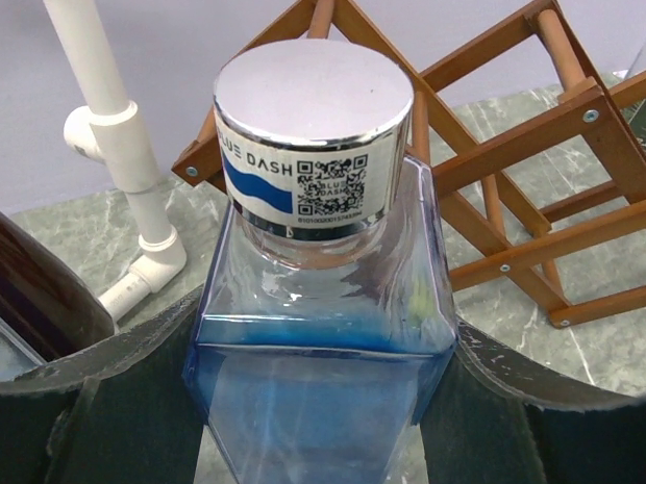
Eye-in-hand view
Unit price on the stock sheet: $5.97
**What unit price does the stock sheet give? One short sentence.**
The stock sheet gives a unit price of $5.97.

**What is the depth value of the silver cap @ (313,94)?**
7.4 cm.

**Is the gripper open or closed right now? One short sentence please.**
The gripper is partly open, with its dark jaws on either side of the bottle.

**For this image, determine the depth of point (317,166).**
6.9 cm.

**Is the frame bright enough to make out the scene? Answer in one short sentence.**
Yes, the scene is evenly lit and easy to make out.

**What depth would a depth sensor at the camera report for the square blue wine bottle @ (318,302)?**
8.9 cm.

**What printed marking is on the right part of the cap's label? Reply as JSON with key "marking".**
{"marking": "QR code"}

